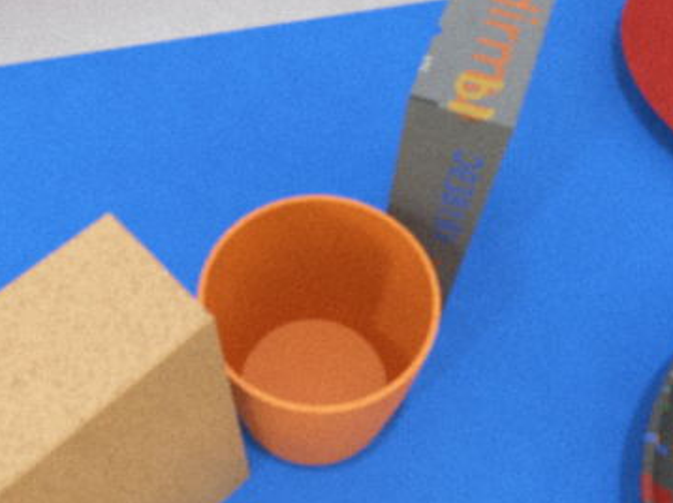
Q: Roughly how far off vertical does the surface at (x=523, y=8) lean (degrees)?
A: 90
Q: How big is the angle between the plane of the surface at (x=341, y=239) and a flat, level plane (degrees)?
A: 87
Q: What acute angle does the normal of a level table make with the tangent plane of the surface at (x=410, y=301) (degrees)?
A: 3
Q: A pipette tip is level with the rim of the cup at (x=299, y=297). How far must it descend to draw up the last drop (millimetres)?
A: 75
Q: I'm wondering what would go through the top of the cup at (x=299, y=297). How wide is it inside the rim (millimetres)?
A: 66
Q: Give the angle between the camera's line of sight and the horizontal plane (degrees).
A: 60
